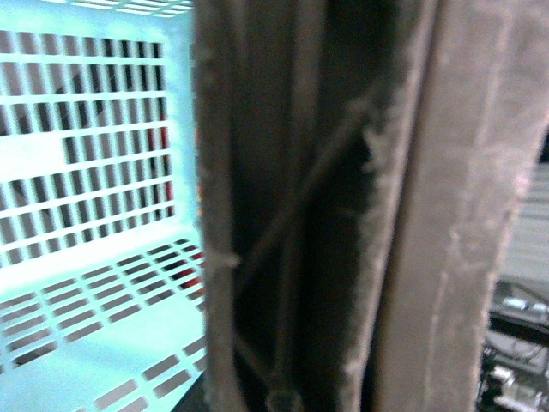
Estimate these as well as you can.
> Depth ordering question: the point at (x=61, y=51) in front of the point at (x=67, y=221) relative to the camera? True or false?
True
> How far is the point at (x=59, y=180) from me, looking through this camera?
Around 27.7cm
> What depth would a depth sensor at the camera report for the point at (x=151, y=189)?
Around 32.5cm
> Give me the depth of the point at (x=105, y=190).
Around 30.0cm
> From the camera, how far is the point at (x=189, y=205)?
Around 34.2cm
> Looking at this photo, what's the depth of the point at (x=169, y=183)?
Around 34.3cm
